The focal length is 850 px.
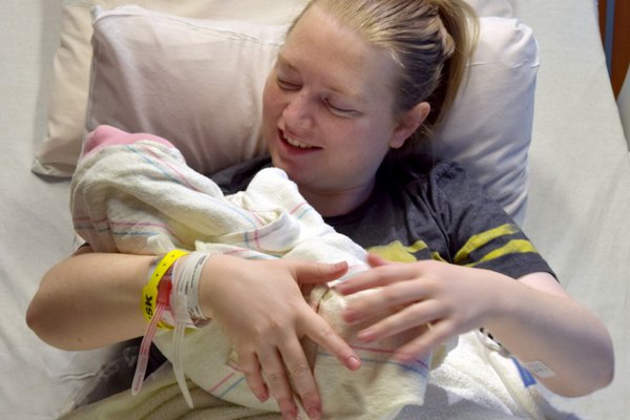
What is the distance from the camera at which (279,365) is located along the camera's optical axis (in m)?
0.96

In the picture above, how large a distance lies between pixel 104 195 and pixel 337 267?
1.06 feet

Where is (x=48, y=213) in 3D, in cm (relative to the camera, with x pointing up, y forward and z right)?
(-1, 167, -52)

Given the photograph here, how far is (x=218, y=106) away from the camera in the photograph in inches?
60.1

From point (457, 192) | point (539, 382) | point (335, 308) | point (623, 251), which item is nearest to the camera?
point (335, 308)

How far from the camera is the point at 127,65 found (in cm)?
149

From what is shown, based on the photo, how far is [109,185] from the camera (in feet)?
3.50

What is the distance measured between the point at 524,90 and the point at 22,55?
1062 millimetres

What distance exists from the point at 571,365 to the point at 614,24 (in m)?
1.44

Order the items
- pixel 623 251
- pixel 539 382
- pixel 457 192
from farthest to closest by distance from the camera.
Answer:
pixel 623 251
pixel 457 192
pixel 539 382

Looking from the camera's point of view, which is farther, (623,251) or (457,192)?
(623,251)

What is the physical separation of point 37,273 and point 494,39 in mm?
948

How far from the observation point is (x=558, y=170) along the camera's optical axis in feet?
6.02

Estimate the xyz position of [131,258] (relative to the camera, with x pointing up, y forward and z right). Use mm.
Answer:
(-61, 1061, -228)

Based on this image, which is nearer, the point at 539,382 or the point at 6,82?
the point at 539,382

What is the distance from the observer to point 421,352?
956 mm

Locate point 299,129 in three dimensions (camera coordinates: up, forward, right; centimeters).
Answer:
(12, 128, -2)

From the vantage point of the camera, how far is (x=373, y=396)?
0.96 metres

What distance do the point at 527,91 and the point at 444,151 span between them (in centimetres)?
20

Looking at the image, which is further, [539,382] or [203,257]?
[539,382]

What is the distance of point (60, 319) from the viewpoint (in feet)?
3.56

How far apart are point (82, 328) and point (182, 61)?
60cm

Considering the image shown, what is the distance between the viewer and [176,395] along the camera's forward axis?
1132 mm
